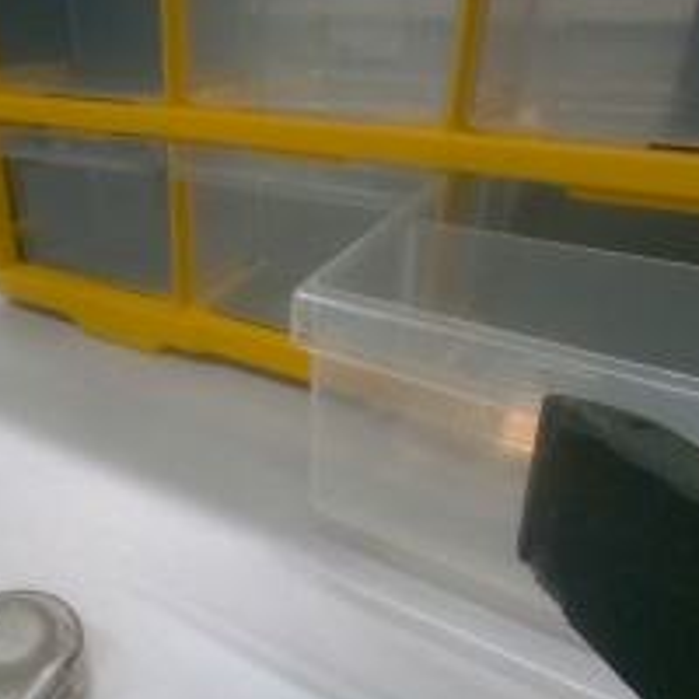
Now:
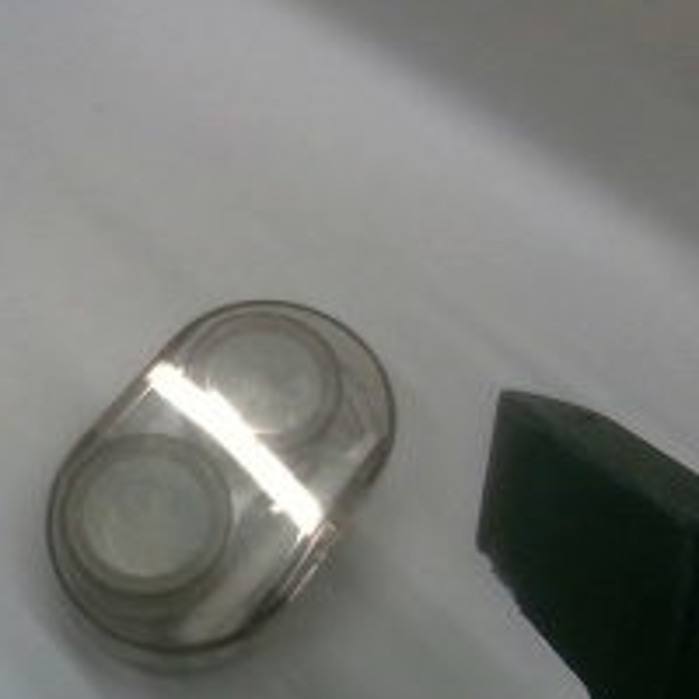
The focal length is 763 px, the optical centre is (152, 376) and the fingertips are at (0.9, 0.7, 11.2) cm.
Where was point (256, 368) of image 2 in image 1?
[4, 630]
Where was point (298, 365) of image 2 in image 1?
[29, 623]
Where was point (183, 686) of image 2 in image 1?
out of view
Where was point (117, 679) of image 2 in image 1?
out of view
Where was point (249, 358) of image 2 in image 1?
[1, 625]
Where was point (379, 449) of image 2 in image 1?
[74, 659]
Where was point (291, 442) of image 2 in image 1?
[22, 663]
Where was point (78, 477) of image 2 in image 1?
out of view
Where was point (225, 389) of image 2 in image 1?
out of view
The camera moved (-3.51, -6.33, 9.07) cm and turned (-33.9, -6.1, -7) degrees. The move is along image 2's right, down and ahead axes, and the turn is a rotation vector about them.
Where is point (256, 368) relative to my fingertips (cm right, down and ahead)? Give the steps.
Match in image 1: (4, 630)
Lens distortion: small
Without the rotation = (4, 630) rotated by (33.9, 6.1, 7) degrees = (89, 150)
Shift in y = 150 - 368 = -218 px
Pixels from centre = 150 - 376 = -226 px
Depth = (focal length * move down - pixels from centre * move ahead) / shift = (763 * (-6.33) - (-226) * 9.07) / (-218) = (-4829.79 - (-2049.82)) / (-218) = -2779.97 / (-218) = 12.8 cm
Right of the camera = (x - centre x) * depth / focal length = (256 - 152) * 12.8 / 763 = 1.7 cm
Down from the camera = (y - centre y) * depth / focal length = (368 - 376) * 12.8 / 763 = -0.1 cm
Offset = (right, down, depth) - fingertips = (1.7, -0.1, 12.8) - (0.9, 0.7, 11.2) = (0.8, -0.8, 1.6) cm
Between the fingers? no
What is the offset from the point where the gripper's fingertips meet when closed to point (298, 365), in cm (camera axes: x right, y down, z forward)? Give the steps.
Match in image 1: (29, 623)
Lens distortion: small
Without the rotation = (29, 623) rotated by (33.9, 6.1, 7) degrees = (113, 147)
Shift in y = 147 - 365 = -218 px
Pixels from centre = 147 - 376 = -229 px
Depth = (focal length * move down - pixels from centre * move ahead) / shift = (763 * (-6.33) - (-229) * 9.07) / (-218) = (-4829.79 - (-2077.03)) / (-218) = -2752.76 / (-218) = 12.6 cm
Right of the camera = (x - centre x) * depth / focal length = (298 - 152) * 12.6 / 763 = 2.4 cm
Down from the camera = (y - centre y) * depth / focal length = (365 - 376) * 12.6 / 763 = -0.2 cm
Offset = (right, down, depth) - fingertips = (2.4, -0.2, 12.6) - (0.9, 0.7, 11.2) = (1.5, -0.9, 1.4) cm
Between the fingers? no
